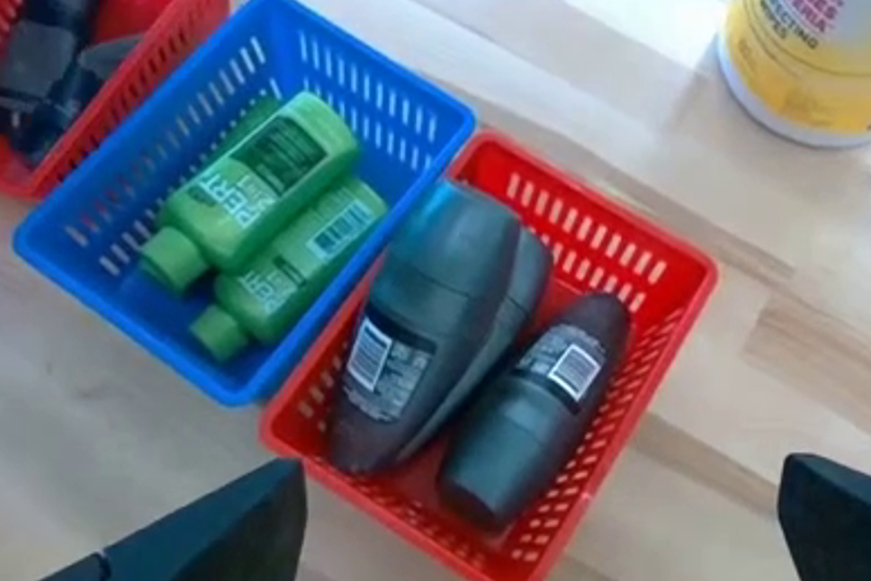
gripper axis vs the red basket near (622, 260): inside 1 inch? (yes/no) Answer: No
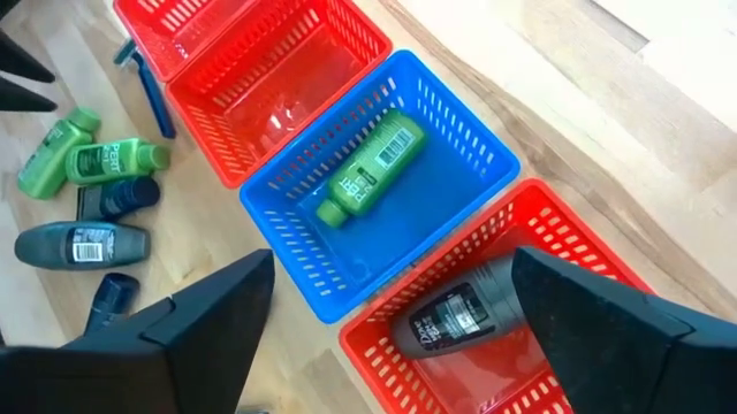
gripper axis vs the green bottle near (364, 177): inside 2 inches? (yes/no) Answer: Yes
